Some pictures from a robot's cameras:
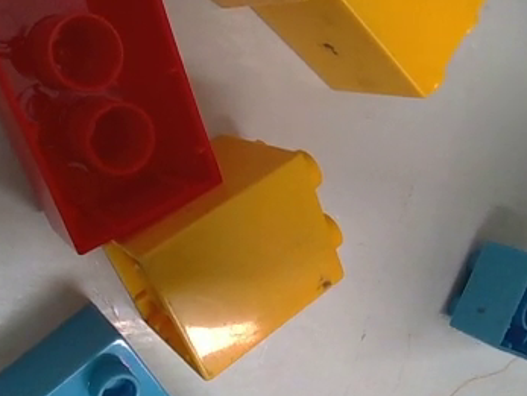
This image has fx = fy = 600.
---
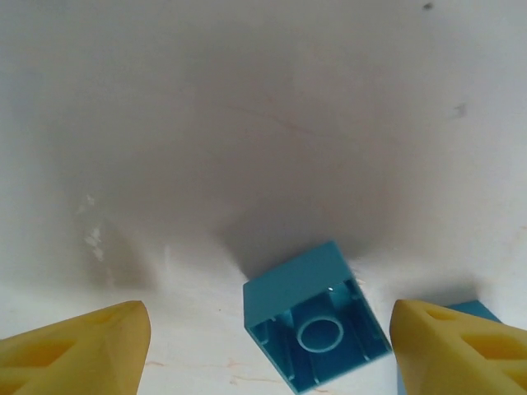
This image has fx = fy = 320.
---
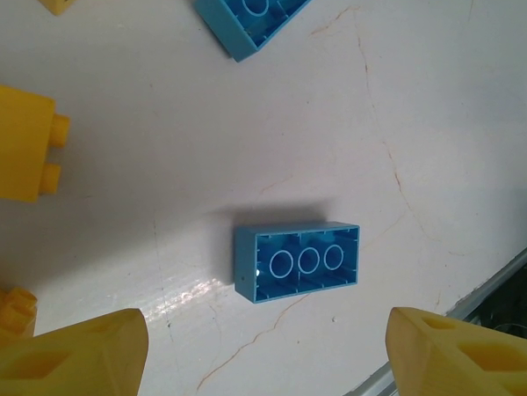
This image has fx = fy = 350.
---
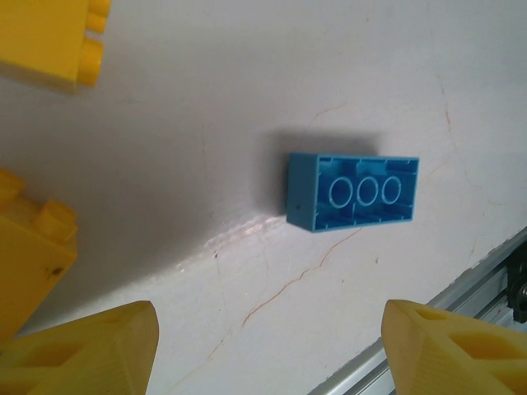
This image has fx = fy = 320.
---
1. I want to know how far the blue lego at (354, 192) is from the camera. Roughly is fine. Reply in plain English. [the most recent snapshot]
14 cm, roughly.
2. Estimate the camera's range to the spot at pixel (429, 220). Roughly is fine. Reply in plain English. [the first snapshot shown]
Estimated at 19 cm.
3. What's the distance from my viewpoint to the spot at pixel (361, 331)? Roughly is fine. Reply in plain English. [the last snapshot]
Its depth is about 19 cm.
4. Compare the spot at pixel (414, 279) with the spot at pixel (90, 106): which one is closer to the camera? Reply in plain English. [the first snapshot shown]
The spot at pixel (90, 106), it seems.
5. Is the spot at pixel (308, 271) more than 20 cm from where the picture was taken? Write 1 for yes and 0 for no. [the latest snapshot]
0
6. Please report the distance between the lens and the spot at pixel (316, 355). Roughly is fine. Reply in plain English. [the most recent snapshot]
17 cm, roughly.
